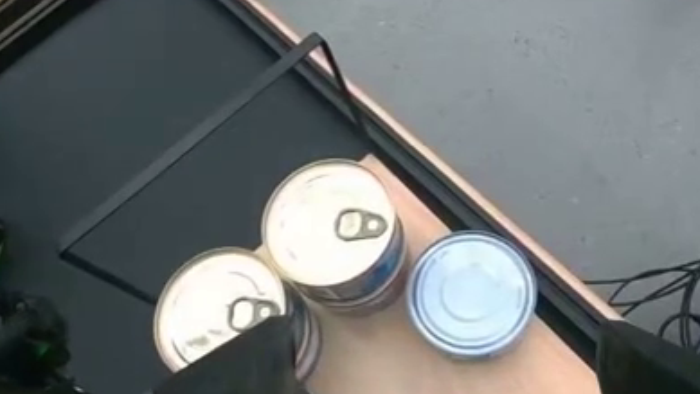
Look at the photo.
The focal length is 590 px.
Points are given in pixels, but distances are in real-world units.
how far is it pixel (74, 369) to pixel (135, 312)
About 7.0 cm

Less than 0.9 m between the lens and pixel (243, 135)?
Yes

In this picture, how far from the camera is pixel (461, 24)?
About 167.0 cm

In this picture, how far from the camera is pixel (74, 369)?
About 51.4 cm

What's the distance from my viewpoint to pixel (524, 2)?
About 164.6 cm

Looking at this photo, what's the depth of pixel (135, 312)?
About 52.4 cm

